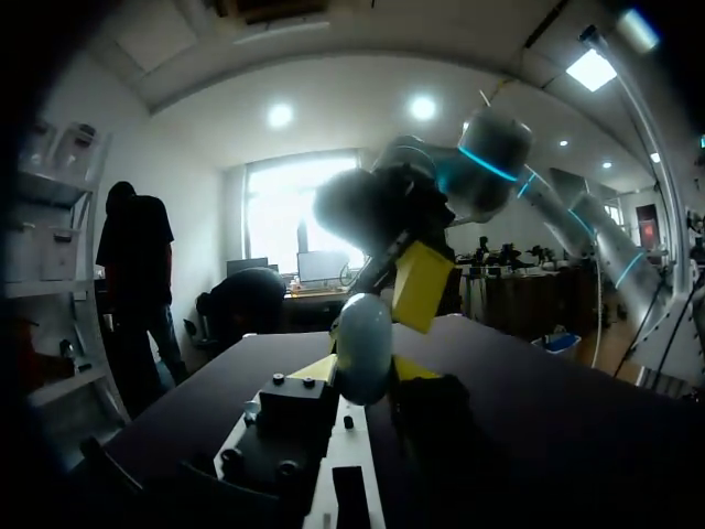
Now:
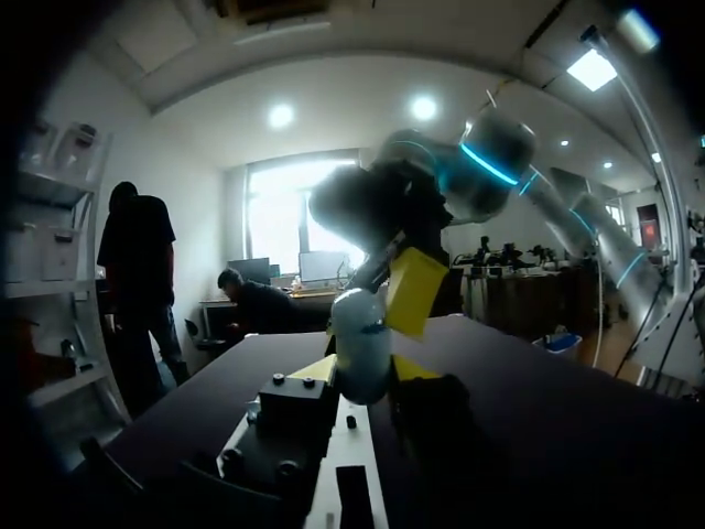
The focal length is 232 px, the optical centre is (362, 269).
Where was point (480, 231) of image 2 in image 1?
[479, 232]
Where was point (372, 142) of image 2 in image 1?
[372, 142]
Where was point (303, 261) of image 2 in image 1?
[302, 261]
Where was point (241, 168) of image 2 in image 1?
[240, 167]
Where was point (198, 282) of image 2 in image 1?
[198, 282]
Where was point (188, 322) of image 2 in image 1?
[187, 322]
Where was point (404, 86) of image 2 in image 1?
[404, 86]
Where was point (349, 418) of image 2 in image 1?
[346, 418]
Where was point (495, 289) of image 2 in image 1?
[493, 289]
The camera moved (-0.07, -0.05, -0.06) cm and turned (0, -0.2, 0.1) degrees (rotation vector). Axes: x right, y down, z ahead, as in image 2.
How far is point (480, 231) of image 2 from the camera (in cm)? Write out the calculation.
Same point in image 1: (479, 232)
Lens distortion: too large to triangulate
Estimated depth ≈ 276.6 cm
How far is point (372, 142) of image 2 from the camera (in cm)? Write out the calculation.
Same point in image 1: (372, 142)
Lens distortion: too large to triangulate
Estimated depth ≈ 261.6 cm
